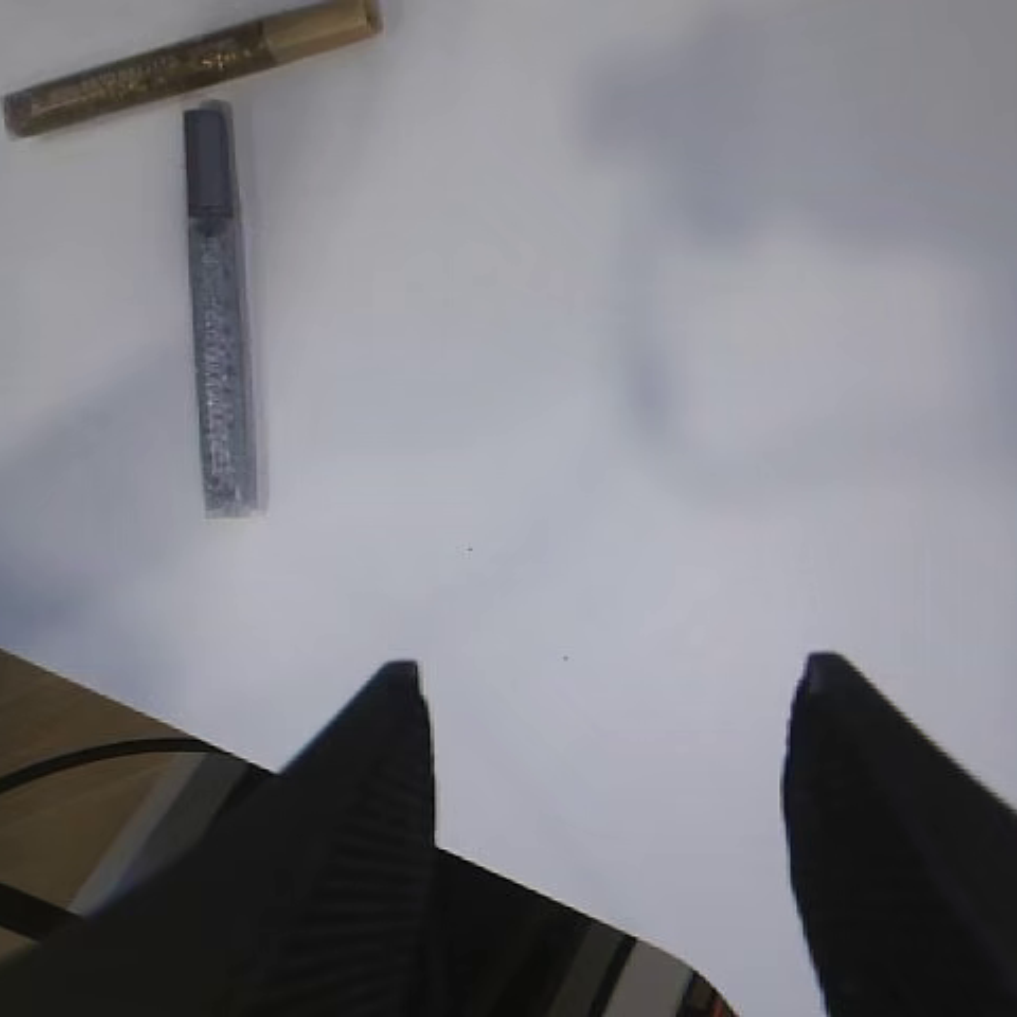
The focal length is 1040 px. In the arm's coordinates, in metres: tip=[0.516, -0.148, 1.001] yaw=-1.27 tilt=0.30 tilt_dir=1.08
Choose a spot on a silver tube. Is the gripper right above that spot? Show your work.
Silver tube: pixel (223, 337)
Going straight down, the gripper lands at: (732, 409)
Offset right in the picture ≈ -0.165 m
Offset up in the picture ≈ 0.020 m
Picture right, in the arm's axes = (cos(yaw), sin(yaw)) = (cos(-1.27), sin(-1.27)) = (0.296, -0.955)
Picture up, in the arm's axes = (-sin(yaw), cos(yaw)) = (0.955, 0.296)
Move = offset right · picture right + offset up · picture up = -0.165 · (0.296, -0.955) + 0.020 · (0.955, 0.296) = (-0.030, 0.163) m
New position = tip + move = (0.516, -0.148) + (-0.030, 0.163) = (0.486, 0.015) m
Distance to move = √((-0.030)² + 0.163²) = 0.166 m
Lined up (within 0.02 m)? 0.166 ≥ 0.02, so no
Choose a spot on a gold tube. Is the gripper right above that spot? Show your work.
Gold tube: pixel (187, 68)
Going straight down, the gripper lands at: (732, 409)
Offset right in the picture ≈ -0.173 m
Offset up in the picture ≈ 0.103 m
Picture right, in the arm's axes = (cos(yaw), sin(yaw)) = (cos(-1.27), sin(-1.27)) = (0.296, -0.955)
Picture up, in the arm's axes = (-sin(yaw), cos(yaw)) = (0.955, 0.296)
Move = offset right · picture right + offset up · picture up = -0.173 · (0.296, -0.955) + 0.103 · (0.955, 0.296) = (0.047, 0.196) m
New position = tip + move = (0.516, -0.148) + (0.047, 0.196) = (0.563, 0.048) m
Distance to move = √(0.047² + 0.196²) = 0.202 m
Lined up (within 0.02 m)? 0.202 ≥ 0.02, so no
